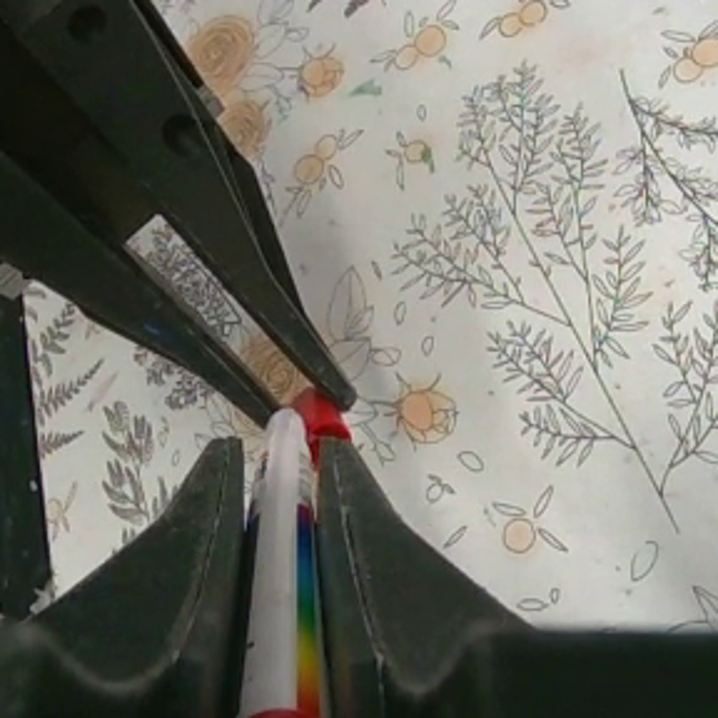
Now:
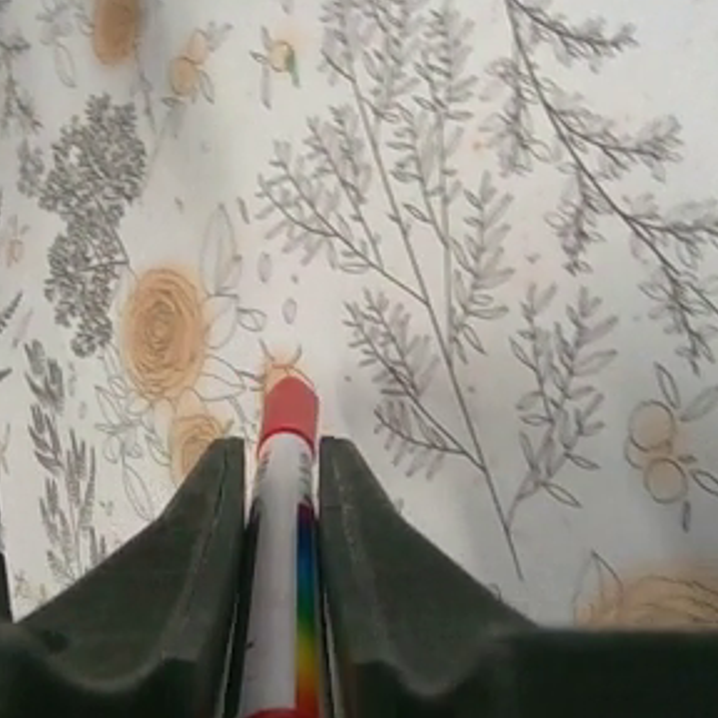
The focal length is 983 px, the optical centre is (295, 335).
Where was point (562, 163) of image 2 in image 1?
[689, 214]
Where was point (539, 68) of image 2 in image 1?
[664, 151]
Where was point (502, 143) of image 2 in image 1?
[635, 203]
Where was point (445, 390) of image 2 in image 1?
[592, 390]
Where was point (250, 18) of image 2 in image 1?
[384, 125]
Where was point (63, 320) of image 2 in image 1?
[157, 379]
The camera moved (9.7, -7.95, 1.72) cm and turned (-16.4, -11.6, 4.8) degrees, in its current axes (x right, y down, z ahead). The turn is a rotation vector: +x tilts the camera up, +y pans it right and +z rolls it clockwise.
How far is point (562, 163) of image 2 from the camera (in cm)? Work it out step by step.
In image 1: (689, 214)
Lens distortion: small
With the camera's turn undone = (689, 214) rotated by (16.4, 11.6, -4.8) degrees = (970, -176)
Parallax in x = 970 − 562 = 408 px
Pixels from centre = 970 − 295 = 675 px
Depth = (focal length × move right − pixels from centre × move ahead) ÷ parallax = (983 × 9.7 − 675 × 1.72) ÷ 408 = (9535.1 − 1161) ÷ 408 = 8374.1 ÷ 408 = 20.5 cm
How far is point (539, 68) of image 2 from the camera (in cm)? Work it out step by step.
In image 1: (664, 151)
Lens distortion: small
With the camera's turn undone = (664, 151) rotated by (16.4, 11.6, -4.8) degrees = (941, -257)
Parallax in x = 941 − 539 = 402 px
Pixels from centre = 941 − 295 = 646 px
Depth = (focal length × move right − pixels from centre × move ahead) ÷ parallax = (983 × 9.7 − 646 × 1.72) ÷ 402 = (9535.1 − 1111.12) ÷ 402 = 8423.98 ÷ 402 = 21.0 cm
